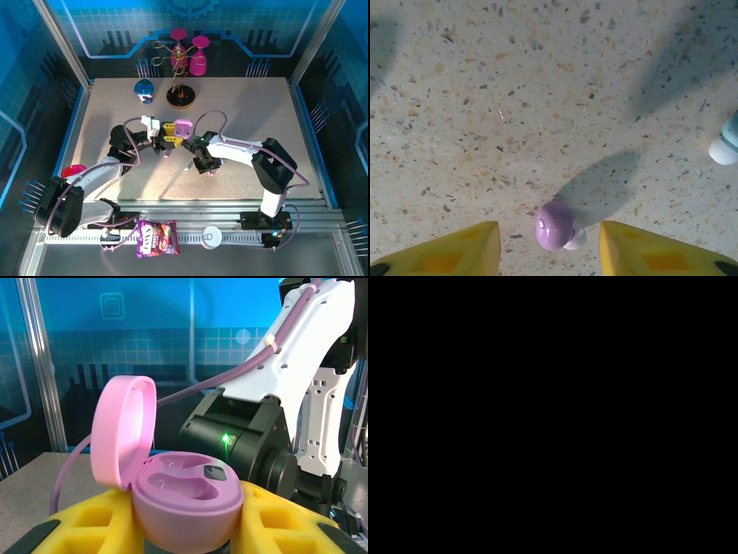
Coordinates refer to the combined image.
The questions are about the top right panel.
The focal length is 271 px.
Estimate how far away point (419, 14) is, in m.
0.085
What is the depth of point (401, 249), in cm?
11.9
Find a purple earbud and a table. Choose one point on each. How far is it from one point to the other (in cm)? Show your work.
Purple earbud: pixel (553, 226), depth: about 10.5 cm
Table: pixel (531, 69), depth: about 9.6 cm
Gap across the image: about 5.9 cm
Depth gap = 10.5 - 9.6 = 0.9 cm
Straight-line distance = sqrt(gap across the image^2 + depth gap^2) = sqrt(5.9^2 + 0.9^2) = 6.0 cm
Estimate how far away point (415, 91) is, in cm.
9.4
